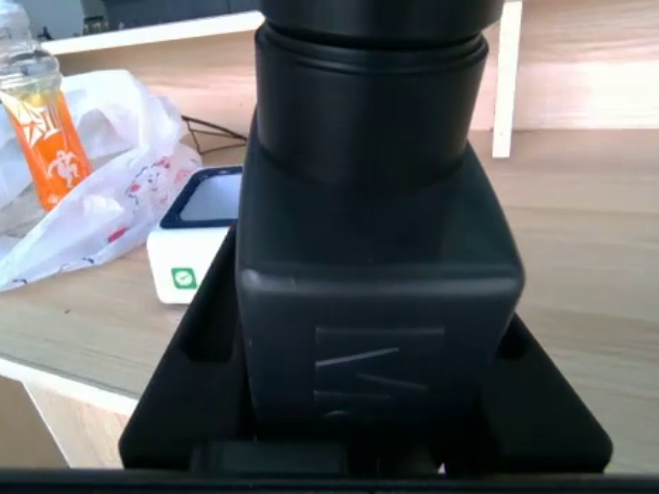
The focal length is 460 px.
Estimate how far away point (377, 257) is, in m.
0.061
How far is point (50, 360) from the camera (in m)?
0.307
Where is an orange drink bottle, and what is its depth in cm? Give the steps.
Position in the image: (21, 65)
Opposite edges: (5, 105), (59, 82)
Size in pixels = √((59 − 5)² + (105 − 82)²) = 59 px
Real size ≈ 5.5 cm
Distance = focal length × real size / size in pixels = 460 × 5.5 / 59 = 42.9 cm
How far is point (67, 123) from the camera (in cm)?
47.4
